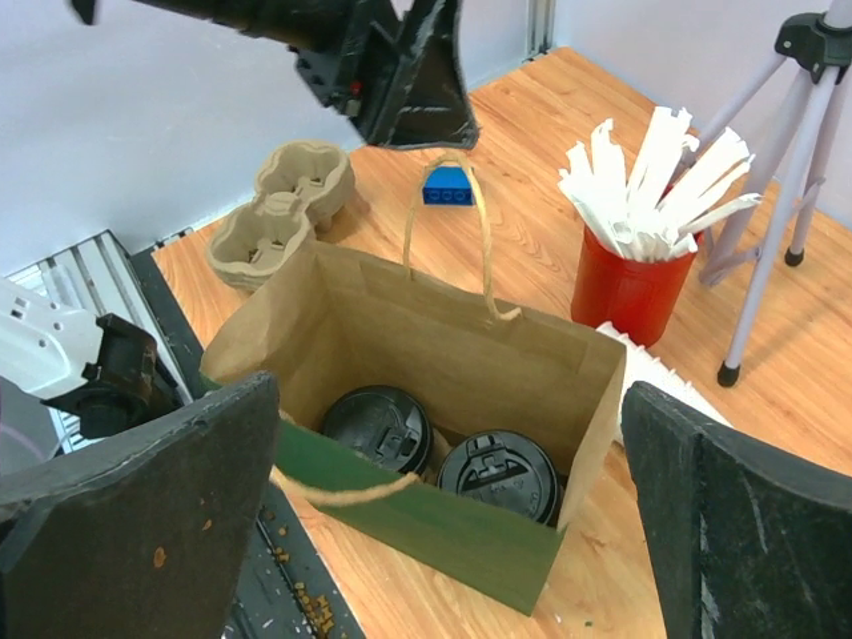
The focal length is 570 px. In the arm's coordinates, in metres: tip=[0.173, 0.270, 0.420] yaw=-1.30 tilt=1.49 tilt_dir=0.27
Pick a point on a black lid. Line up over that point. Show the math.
Black lid: at (373, 420)
Where the gripper would land: (485, 612)
Gap right in the image ~ -0.081 m
Gap up in the image ~ 0.118 m
Image right, in the arm's axes = (cos(yaw), sin(yaw)) = (cos(-1.30), sin(-1.30)) = (0.267, -0.964)
Image up, in the arm's axes = (-sin(yaw), cos(yaw)) = (0.964, 0.267)
Move = gap right * image right + gap up * image up = -0.081 * (0.267, -0.964) + 0.118 * (0.964, 0.267) = (0.092, 0.110) m
Target = tip + move = (0.173, 0.270) + (0.092, 0.110) = (0.265, 0.380) m
Distance to move = sqrt(0.092**2 + 0.110**2) = 0.143 m
Already lined up (within 0.02 m)? 0.143 >= 0.02, so no
